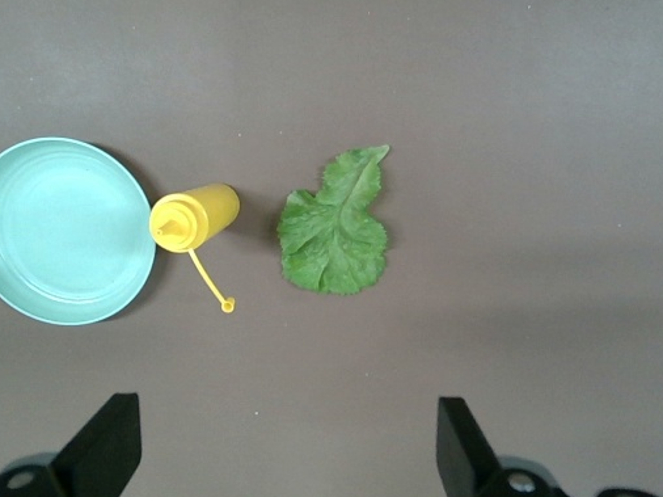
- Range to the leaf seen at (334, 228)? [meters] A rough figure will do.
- Its depth is about 0.53m.
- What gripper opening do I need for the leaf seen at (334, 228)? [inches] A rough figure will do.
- Something like 4in.
